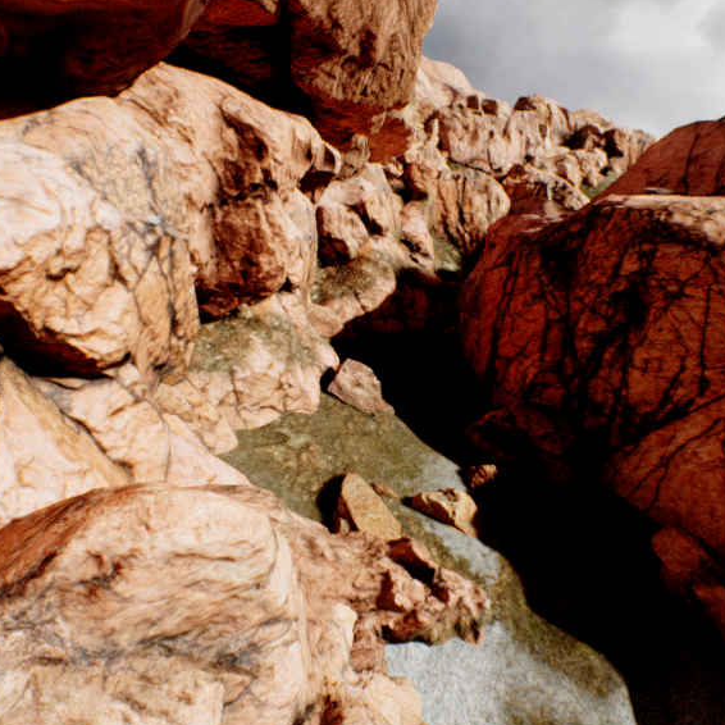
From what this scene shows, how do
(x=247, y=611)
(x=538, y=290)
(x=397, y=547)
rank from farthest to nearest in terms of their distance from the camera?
(x=538, y=290)
(x=397, y=547)
(x=247, y=611)

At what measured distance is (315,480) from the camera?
15.2 metres

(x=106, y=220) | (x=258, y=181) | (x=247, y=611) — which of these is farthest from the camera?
(x=258, y=181)

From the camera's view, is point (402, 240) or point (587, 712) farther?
point (402, 240)

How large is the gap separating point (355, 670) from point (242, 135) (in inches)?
637

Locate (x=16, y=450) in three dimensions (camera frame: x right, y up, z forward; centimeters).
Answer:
(-594, -152, 716)

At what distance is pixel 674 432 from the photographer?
16299mm

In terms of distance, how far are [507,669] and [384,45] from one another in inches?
995

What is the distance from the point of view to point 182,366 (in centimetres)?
1394

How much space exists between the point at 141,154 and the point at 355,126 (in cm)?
1995

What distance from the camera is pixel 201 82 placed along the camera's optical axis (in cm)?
1408

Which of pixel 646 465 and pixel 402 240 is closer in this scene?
pixel 646 465

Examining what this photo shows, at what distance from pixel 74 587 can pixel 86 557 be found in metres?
0.36

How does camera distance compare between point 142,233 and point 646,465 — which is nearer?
point 142,233

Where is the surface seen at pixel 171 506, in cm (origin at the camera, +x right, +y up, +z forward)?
(-256, -194, 551)

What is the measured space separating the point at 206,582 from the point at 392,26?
23833mm

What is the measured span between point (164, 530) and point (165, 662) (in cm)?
192

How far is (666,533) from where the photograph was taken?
13.3 m

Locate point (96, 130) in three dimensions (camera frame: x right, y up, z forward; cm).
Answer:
(-563, 492, 900)

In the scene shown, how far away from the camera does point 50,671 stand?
15.6 feet

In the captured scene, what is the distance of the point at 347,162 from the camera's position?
3097 cm

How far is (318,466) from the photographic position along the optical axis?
15794 millimetres

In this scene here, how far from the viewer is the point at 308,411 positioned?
1851 centimetres
